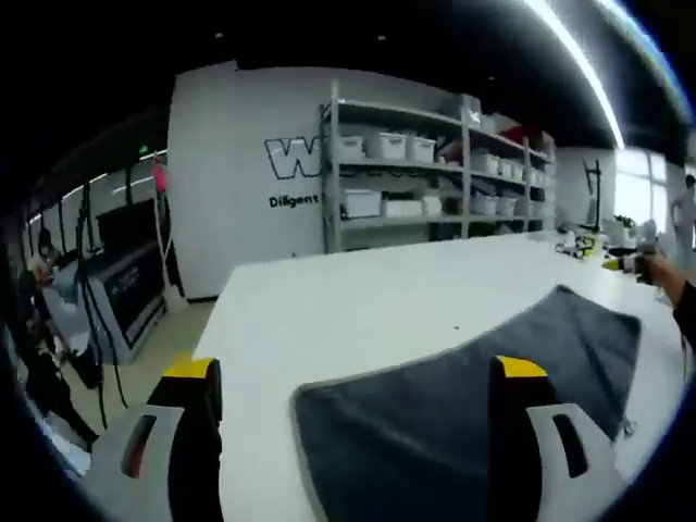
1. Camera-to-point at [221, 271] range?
2.45 m
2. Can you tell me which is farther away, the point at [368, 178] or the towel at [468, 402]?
the point at [368, 178]
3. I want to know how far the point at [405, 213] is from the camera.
2.61 m
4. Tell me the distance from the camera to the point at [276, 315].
0.46 m
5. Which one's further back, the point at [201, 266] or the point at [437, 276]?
the point at [201, 266]
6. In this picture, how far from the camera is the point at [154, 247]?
1.75 m
